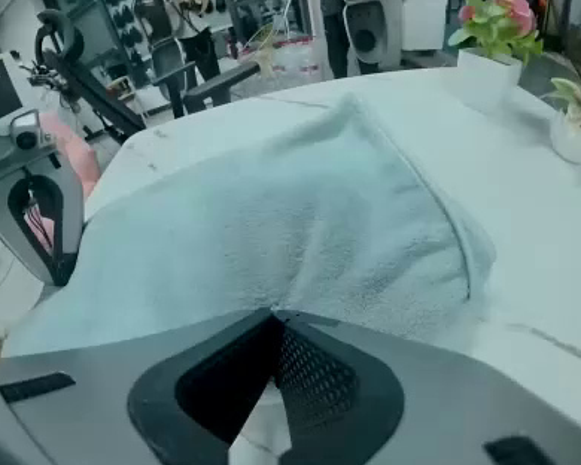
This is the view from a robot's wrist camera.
Input: What's the depth of pixel (446, 114) in this frame?
Output: About 22 cm.
Input: Which is further off, pixel (69, 157) or pixel (130, 48)?
Output: Pixel (130, 48).
Input: How far does pixel (201, 51) lie from the point of view of this shot?
Output: About 123 cm.
Input: For my depth test, please say which of pixel (477, 286) and pixel (325, 51) is the farther object.
Output: Pixel (325, 51).
Input: Estimate the camera's range to pixel (335, 155).
Output: About 19 cm.
Input: How far are pixel (69, 157) and pixel (201, 51) from each other?
Output: About 114 cm.
Input: Judging from the image, how far is pixel (446, 114) from pixel (325, 51)?
Output: About 240 cm.
